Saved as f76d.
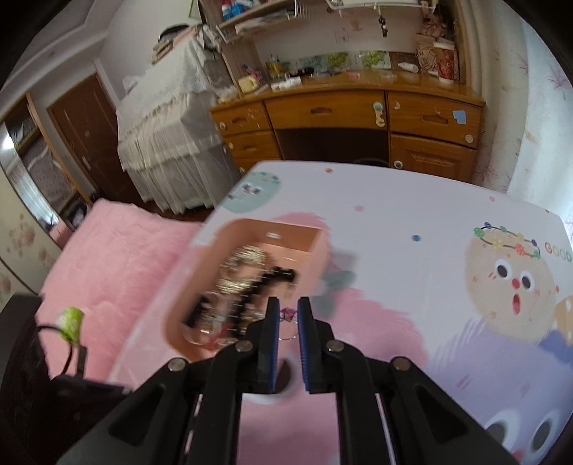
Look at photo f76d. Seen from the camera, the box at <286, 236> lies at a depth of 0.26 m.
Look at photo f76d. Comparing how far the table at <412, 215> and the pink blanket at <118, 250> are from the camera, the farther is the pink blanket.
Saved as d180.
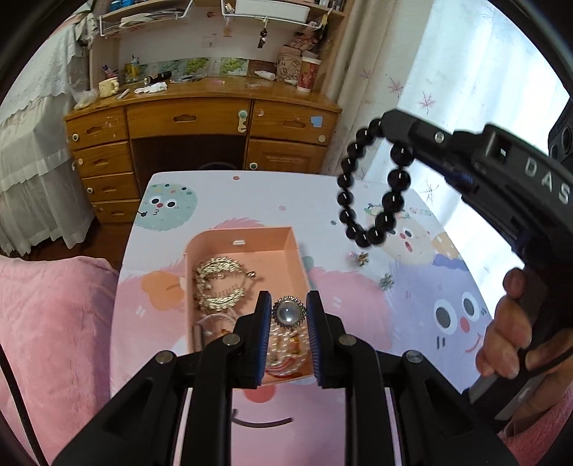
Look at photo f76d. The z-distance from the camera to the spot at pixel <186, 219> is 1.55 m.
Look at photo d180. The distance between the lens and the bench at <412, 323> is 0.27 m.
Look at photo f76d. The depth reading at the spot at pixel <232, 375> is 0.06 m.
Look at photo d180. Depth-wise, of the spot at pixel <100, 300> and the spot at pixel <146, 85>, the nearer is the spot at pixel <100, 300>.
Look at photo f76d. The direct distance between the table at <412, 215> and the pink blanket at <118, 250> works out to 0.94 m.
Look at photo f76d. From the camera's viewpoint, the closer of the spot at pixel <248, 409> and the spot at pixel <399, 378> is the spot at pixel <399, 378>.
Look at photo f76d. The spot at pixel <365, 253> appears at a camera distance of 0.25 m.
